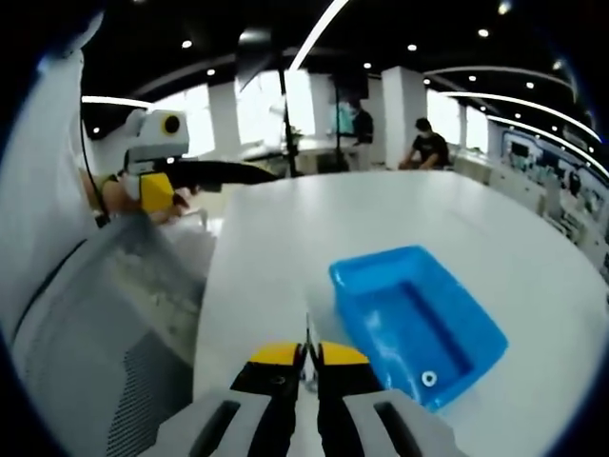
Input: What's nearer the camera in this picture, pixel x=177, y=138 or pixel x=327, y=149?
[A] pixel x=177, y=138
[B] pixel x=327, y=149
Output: [A]
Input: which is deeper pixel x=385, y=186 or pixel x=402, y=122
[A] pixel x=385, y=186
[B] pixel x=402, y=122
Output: [B]
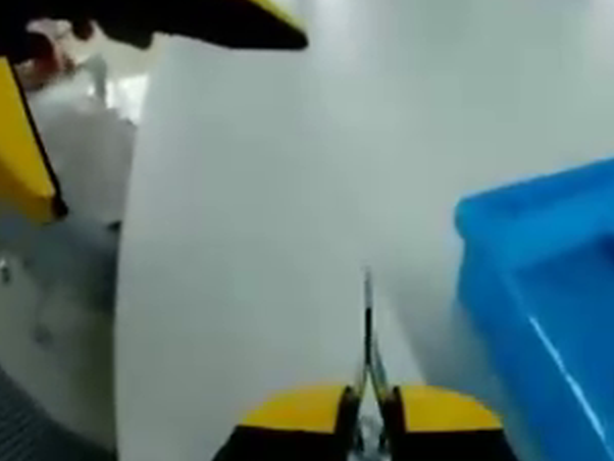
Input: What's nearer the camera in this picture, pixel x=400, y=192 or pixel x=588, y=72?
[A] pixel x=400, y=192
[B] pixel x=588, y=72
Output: [A]
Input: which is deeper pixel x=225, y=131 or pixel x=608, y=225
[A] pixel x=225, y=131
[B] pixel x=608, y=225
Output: [A]
